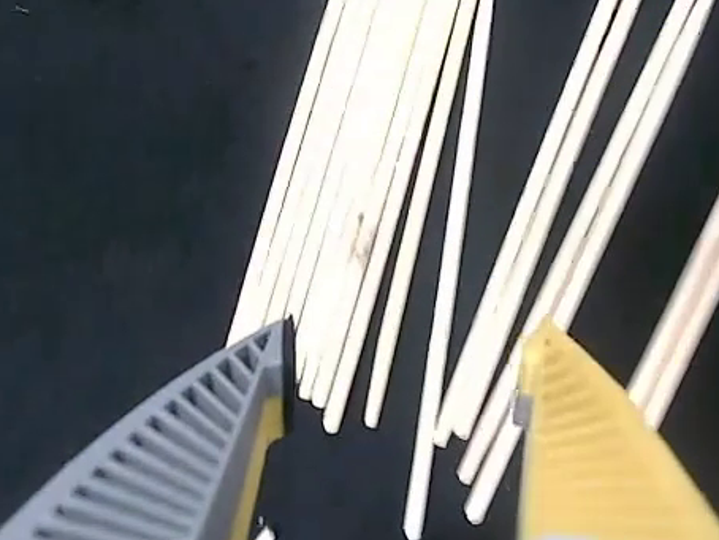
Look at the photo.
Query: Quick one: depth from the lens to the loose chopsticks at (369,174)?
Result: 0.247 m
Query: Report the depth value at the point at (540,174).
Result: 0.241 m
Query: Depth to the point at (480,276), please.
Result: 0.244 m
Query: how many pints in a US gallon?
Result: 8 pints
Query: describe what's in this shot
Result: A gripper with one grey finger and one yellow finger is held over a number of thin pale sticks lying on a dark surface.
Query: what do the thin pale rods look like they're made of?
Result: They look like they're made of light-coloured wood.
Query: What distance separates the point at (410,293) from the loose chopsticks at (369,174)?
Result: 0.043 m
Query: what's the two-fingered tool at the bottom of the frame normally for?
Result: gripping and picking up objects
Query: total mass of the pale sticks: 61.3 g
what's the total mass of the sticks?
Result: The sticks have a total mass of 61.3 g.
